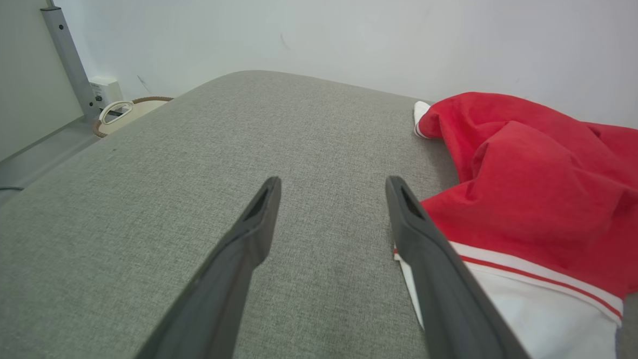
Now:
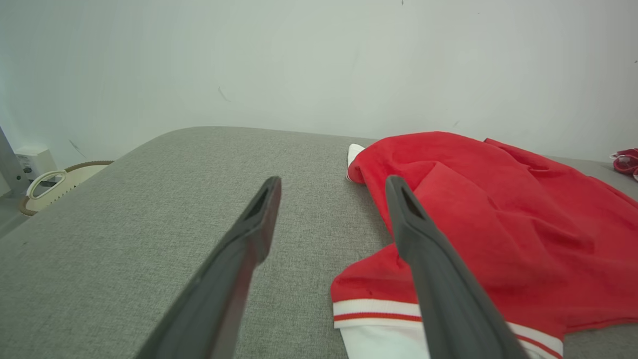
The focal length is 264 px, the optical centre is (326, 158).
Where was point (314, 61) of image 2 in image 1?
[383, 13]
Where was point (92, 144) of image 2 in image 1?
[157, 79]
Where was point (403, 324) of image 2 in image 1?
[477, 270]
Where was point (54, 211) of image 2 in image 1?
[138, 127]
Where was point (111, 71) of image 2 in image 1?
[180, 8]
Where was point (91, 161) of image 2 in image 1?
[154, 96]
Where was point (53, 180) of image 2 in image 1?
[120, 111]
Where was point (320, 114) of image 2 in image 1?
[380, 71]
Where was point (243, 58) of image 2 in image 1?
[310, 3]
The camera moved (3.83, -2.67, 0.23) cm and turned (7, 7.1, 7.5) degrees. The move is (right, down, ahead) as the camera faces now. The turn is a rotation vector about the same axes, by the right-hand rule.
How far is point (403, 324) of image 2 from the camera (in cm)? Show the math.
In image 1: (477, 270)
Lens distortion: small
Corrected for the turn = (477, 270) rotated by (-7, -7.1, -7.5) degrees = (458, 282)
Disparity in x = 458 - 403 = 55 px
Pixels from centre = 458 - 326 = 132 px
Depth = (focal length * move right - pixels from centre * move ahead) / disparity = (264 * 3.83 - 132 * 0.23) / 55 = (1011.12 - 30.36) / 55 = 980.76 / 55 = 17.8 cm
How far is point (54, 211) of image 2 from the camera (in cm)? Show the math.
In image 1: (138, 127)
Lens distortion: too large to triangulate
Depth: about 26.9 cm
